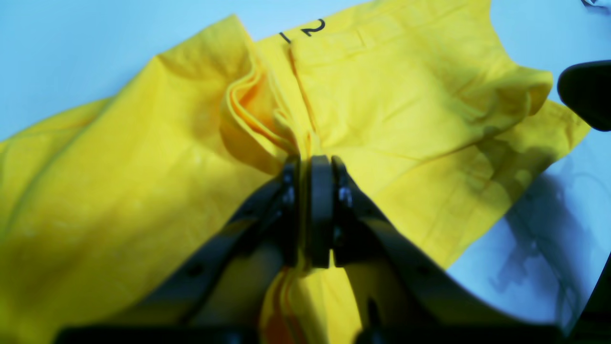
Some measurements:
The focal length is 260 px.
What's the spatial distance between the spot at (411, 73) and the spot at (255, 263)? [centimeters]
Around 21.2 centimeters, point to point.
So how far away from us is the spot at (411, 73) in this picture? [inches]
Approximately 8.8 inches.
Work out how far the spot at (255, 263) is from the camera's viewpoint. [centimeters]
It's 7.7 centimeters away.
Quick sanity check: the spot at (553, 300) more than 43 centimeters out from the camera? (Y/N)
N
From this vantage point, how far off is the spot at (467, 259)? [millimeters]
It's 196 millimeters away.
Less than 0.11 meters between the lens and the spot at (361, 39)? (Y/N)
N
